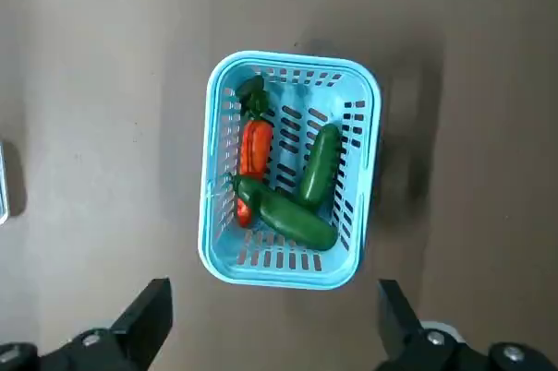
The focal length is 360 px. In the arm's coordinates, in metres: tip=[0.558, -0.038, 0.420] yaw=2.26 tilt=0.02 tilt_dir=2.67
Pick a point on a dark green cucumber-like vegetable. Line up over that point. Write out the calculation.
Dark green cucumber-like vegetable: pixel (288, 219)
Going straight down, the gripper lands at: (286, 165)
Gap right in the image: about 0.002 m
Gap up in the image: about -0.067 m
Image right, in the arm's axes = (cos(yaw), sin(yaw)) = (cos(2.26), sin(2.26)) = (-0.636, 0.772)
Image up, in the arm's axes = (-sin(yaw), cos(yaw)) = (-0.772, -0.636)
Move = gap right * image right + gap up * image up = 0.002 * (-0.636, 0.772) + (-0.067) * (-0.772, -0.636) = (0.050, 0.044) m
Goal = tip + move = (0.558, -0.038) + (0.050, 0.044) = (0.608, 0.006) m
Length of the move = sqrt(0.050^2 + 0.044^2) = 0.067 m
Lined up before the move (within 0.02 m)? 0.067 >= 0.02, so no
